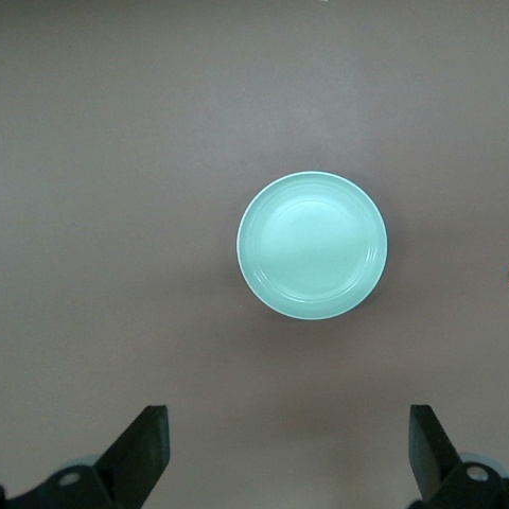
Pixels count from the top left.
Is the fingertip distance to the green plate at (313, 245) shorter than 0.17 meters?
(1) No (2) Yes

1

